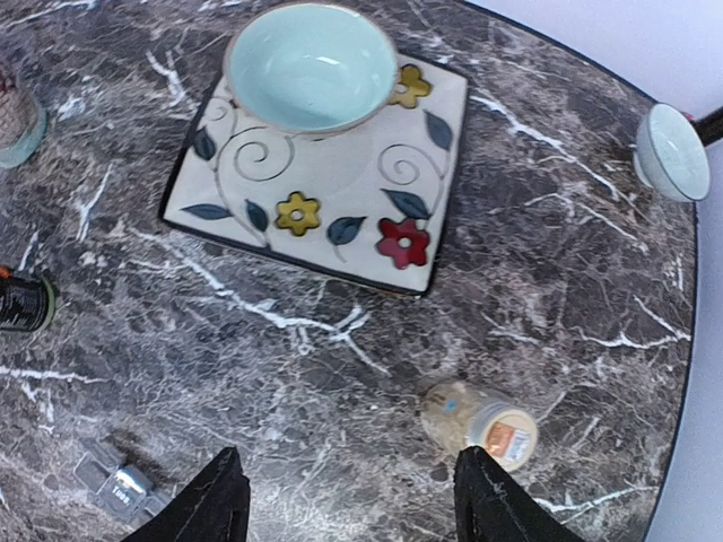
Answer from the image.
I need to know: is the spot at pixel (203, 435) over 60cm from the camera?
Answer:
no
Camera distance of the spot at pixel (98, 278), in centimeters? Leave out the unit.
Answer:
26.3
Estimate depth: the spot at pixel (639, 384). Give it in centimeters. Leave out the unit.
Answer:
30.4
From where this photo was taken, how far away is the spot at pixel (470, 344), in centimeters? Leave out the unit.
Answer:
29.0
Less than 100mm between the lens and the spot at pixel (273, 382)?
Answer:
no
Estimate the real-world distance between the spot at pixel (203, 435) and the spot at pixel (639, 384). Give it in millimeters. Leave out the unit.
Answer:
404
